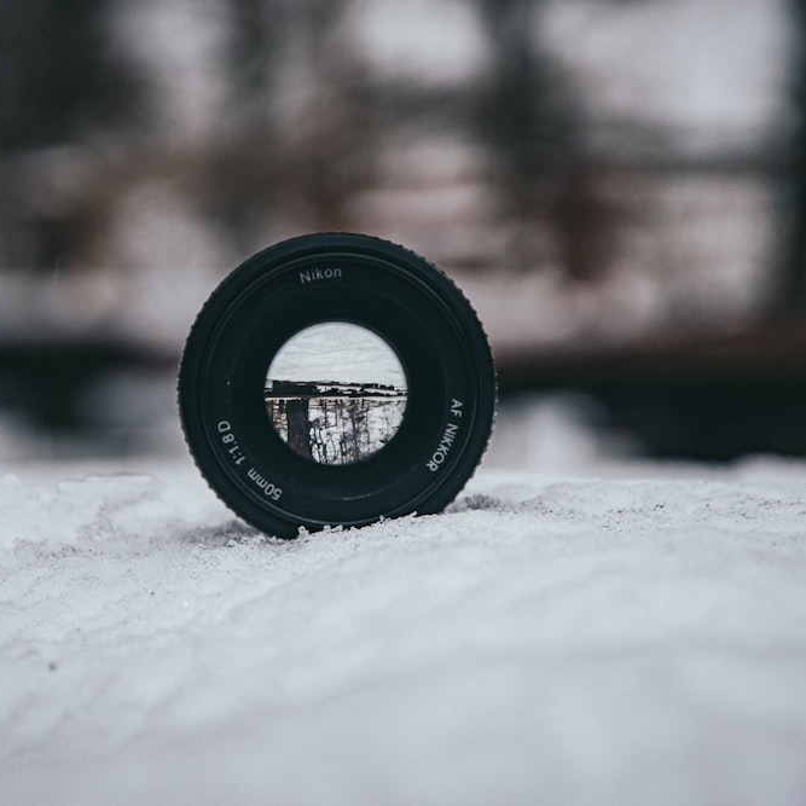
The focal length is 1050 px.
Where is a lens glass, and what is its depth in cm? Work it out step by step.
Pixel: (336, 393)
Endpoints: (320, 324), (352, 463)
Span in pixels = √((352 − 320)² + (463 − 324)²) = 143 px
Real span ≈ 2.8 cm
Depth = focal length × real span ÷ span in pixels = 1050 × 2.8 ÷ 143 = 20.6 cm
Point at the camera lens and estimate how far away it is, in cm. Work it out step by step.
Pixel: (335, 386)
Endpoints: (180, 407), (492, 364)
Span in pixels = √((492 − 180)² + (407 − 364)²) = 315 px
Real span ≈ 6.3 cm
Depth = focal length × real span ÷ span in pixels = 1050 × 6.3 ÷ 315 = 21.0 cm
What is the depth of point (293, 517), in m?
0.204
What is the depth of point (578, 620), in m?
0.147
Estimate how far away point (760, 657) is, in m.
0.138
